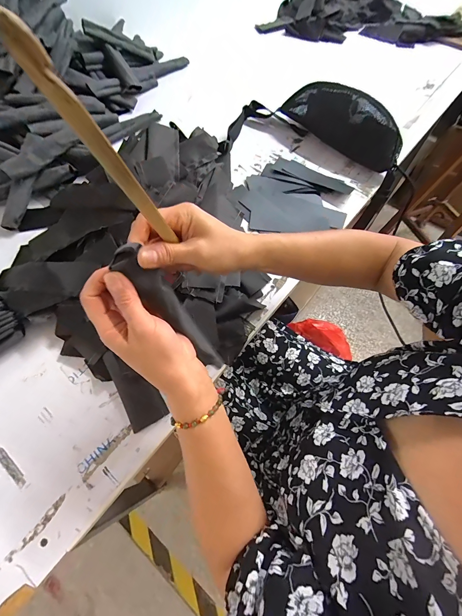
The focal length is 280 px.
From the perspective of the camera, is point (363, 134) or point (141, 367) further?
point (363, 134)

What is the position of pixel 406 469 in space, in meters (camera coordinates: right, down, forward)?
(0.133, 0.123, 0.214)

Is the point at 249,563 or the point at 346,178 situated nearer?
the point at 249,563

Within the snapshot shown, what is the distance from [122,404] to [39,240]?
31.3 centimetres

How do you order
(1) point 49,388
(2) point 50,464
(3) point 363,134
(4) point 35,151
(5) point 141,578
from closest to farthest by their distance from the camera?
(2) point 50,464, (1) point 49,388, (4) point 35,151, (3) point 363,134, (5) point 141,578

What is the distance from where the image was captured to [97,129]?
0.517 feet

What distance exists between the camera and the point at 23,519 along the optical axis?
1.112 feet

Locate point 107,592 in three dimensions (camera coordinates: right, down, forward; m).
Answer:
(-0.384, 0.887, 0.876)

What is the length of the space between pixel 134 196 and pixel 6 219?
47.0cm

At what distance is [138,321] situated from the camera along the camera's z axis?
256 mm

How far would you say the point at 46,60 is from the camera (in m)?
0.123

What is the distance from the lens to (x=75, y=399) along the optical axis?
0.401 metres

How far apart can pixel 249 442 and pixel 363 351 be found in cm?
88.4

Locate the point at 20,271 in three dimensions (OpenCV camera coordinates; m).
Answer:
(-0.331, -0.058, 0.443)

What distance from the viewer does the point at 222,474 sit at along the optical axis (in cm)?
29.6

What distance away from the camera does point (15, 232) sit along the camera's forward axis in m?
0.525

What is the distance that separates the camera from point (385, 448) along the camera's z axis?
240 mm

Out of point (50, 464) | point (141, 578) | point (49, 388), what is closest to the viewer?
point (50, 464)

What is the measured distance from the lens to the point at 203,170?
51.4 cm

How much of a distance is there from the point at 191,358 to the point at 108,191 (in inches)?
13.06

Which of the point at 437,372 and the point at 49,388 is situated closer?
the point at 437,372

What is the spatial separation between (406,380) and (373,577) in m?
0.160

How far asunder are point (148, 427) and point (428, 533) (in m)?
0.314
